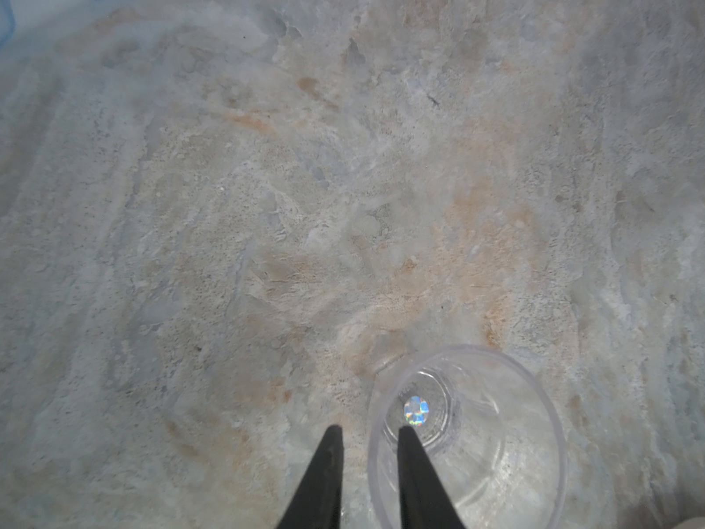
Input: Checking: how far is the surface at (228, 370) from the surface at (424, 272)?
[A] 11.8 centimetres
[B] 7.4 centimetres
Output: A
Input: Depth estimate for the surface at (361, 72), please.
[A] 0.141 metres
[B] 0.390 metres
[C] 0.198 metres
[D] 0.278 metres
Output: C
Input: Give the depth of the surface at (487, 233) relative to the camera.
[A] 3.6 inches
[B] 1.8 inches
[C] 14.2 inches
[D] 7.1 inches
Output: D
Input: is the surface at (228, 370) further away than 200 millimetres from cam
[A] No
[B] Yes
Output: A
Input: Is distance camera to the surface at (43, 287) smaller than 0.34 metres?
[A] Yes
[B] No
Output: A
